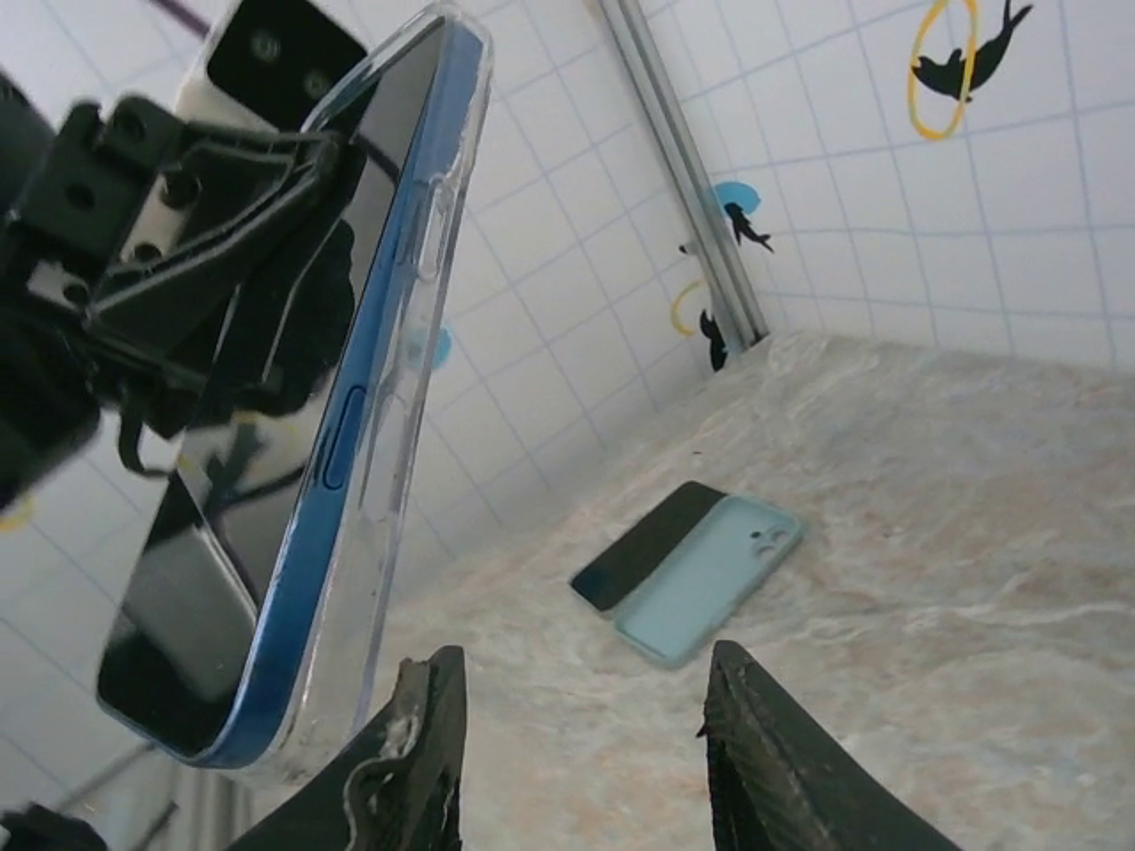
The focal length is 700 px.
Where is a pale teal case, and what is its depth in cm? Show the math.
Position in the image: (747, 536)
Endpoints: (638, 649), (774, 507)
Size in pixels = √((774 − 638)² + (649 − 507)²) = 197 px
Real size ≈ 15.3 cm
Distance from the camera = focal length × real size ÷ size in pixels = 700 × 15.3 ÷ 197 = 54.4 cm
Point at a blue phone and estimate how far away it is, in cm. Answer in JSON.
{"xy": [203, 660], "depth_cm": 10.5}
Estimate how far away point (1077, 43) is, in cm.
42.4
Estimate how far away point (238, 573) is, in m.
0.108
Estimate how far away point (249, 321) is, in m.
0.155
